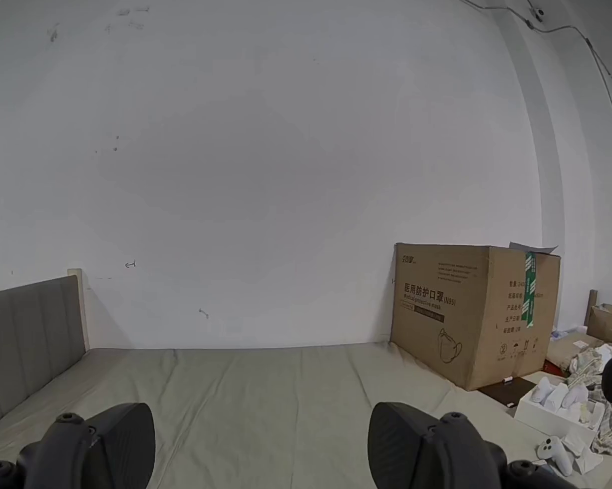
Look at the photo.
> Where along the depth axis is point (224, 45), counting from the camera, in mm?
It's about 1212 millimeters away.
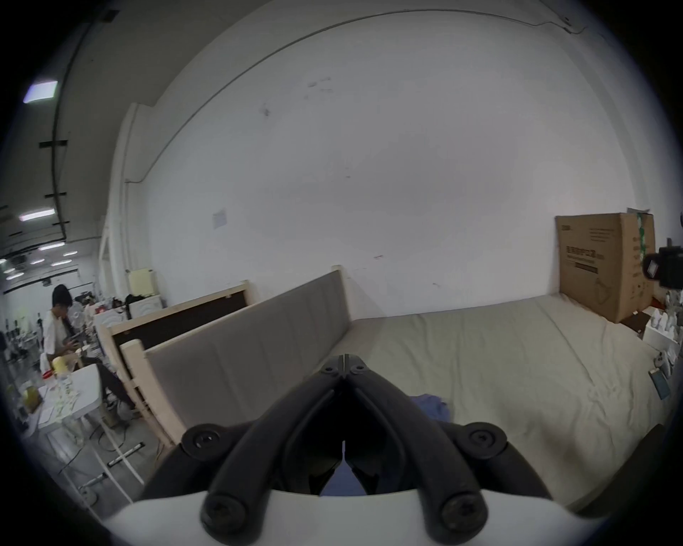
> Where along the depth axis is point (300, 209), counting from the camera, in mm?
It's about 1356 millimeters away.
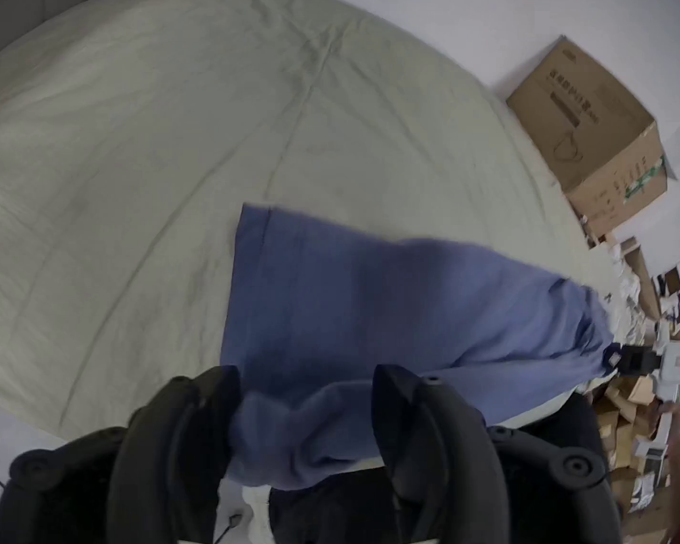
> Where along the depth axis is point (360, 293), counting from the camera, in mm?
It's about 167 millimeters away.
